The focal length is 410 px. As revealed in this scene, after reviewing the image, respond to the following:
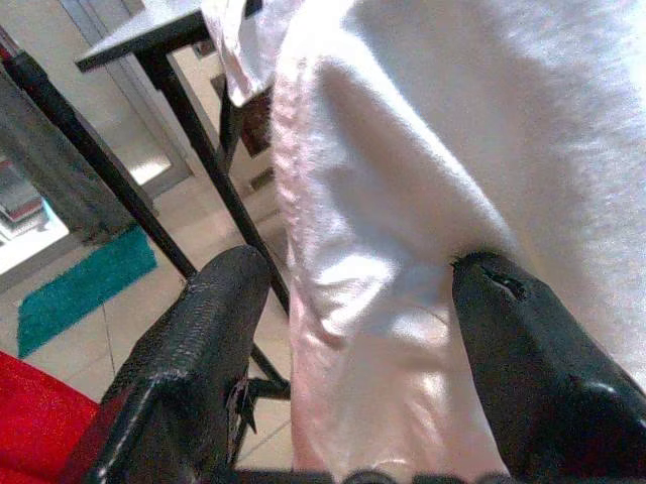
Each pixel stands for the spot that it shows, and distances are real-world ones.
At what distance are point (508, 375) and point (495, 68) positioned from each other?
57 millimetres

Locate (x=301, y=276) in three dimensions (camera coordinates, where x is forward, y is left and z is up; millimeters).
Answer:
(106, 7, -8)

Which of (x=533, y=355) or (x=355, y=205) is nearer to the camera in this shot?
(x=533, y=355)

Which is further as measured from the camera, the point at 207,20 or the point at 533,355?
the point at 207,20

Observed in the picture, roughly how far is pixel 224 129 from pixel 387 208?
650mm

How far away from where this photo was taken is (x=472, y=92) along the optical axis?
0.267 ft

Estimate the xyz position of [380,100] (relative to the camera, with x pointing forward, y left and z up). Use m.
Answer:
(0.079, -0.010, 0.028)

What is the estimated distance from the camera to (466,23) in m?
0.07

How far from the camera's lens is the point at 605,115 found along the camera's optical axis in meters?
0.07

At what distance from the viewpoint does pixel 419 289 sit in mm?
105

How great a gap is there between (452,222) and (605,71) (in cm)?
3.9

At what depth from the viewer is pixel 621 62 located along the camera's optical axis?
0.231 ft

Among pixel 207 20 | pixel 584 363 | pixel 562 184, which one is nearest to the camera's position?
pixel 584 363

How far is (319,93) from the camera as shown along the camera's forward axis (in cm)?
8.3

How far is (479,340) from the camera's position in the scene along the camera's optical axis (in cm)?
8.5

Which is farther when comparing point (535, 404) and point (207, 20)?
point (207, 20)

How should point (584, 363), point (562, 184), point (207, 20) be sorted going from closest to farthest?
point (584, 363) < point (562, 184) < point (207, 20)

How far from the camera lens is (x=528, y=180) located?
0.285ft

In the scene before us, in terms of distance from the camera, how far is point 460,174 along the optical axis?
3.30 inches

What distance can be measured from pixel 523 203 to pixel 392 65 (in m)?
0.04

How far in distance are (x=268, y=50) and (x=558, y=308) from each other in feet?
1.64

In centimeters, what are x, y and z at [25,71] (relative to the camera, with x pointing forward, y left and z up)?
(46.5, 34.4, 19.8)
